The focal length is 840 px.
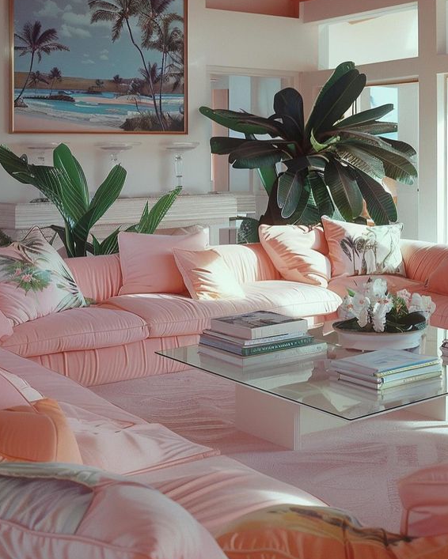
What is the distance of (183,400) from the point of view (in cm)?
442

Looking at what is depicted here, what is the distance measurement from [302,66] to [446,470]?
23.1 feet

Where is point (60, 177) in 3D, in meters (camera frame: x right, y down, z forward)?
(-1.14, -0.71, 5.88)

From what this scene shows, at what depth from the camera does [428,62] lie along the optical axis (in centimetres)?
674

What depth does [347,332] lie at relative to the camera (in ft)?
12.1

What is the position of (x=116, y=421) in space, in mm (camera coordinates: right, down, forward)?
(-354, 470, 2812)

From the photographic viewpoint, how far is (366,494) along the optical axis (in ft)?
10.3

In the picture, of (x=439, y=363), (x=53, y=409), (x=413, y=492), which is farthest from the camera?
(x=439, y=363)

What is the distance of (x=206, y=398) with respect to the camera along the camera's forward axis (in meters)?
4.45

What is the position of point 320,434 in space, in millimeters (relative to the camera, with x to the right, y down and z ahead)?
(437, 698, 3813)

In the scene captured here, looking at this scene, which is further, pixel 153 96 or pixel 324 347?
pixel 153 96

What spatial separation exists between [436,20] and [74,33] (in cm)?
290

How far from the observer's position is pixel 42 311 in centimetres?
455

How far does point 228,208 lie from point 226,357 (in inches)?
154

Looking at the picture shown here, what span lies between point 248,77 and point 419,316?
495 centimetres

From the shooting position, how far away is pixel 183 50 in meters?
7.24

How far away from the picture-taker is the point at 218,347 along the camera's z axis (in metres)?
3.66

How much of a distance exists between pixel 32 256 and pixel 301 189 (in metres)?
2.43

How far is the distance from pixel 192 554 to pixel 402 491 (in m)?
0.43

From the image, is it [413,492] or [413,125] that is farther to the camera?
[413,125]

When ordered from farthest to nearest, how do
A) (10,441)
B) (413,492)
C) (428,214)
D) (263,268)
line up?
1. (428,214)
2. (263,268)
3. (10,441)
4. (413,492)

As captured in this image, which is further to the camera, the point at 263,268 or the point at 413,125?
the point at 413,125

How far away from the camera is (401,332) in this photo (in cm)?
364
